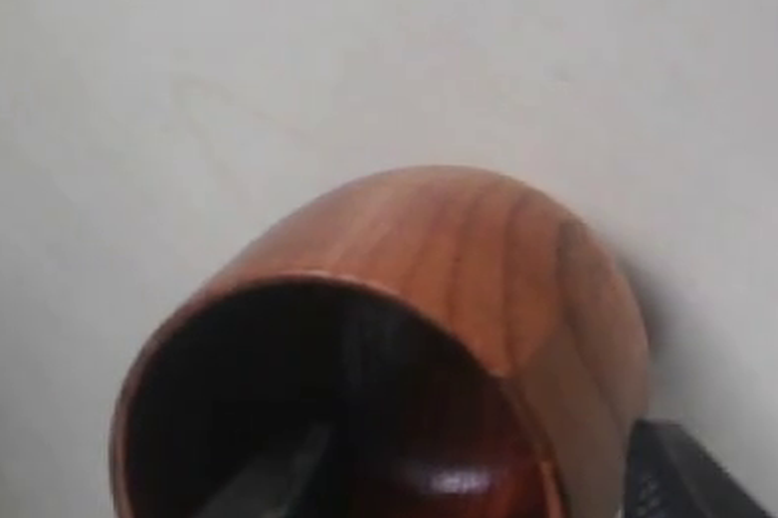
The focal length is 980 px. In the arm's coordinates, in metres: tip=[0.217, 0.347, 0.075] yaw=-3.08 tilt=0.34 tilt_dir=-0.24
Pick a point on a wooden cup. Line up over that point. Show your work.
Wooden cup: pixel (462, 291)
Where the gripper would land: (610, 291)
Offset right in the image ≈ -0.006 m
Offset up in the image ≈ 0.022 m
Image right, in the arm's axes = (cos(yaw), sin(yaw)) = (cos(-3.08), sin(-3.08)) = (-0.998, -0.062)
Image up, in the arm's axes = (-sin(yaw), cos(yaw)) = (0.062, -0.998)
Move = offset right × image right + offset up × image up = -0.006 × (-0.998, -0.062) + 0.022 × (0.062, -0.998) = (0.007, -0.022) m
Target = tip + move = (0.217, 0.347) + (0.007, -0.022) = (0.224, 0.325) m
Length of the move = √(0.007² + (-0.022)²) = 0.023 m
Already lined up (within 0.02 m)? 0.023 ≥ 0.02, so no
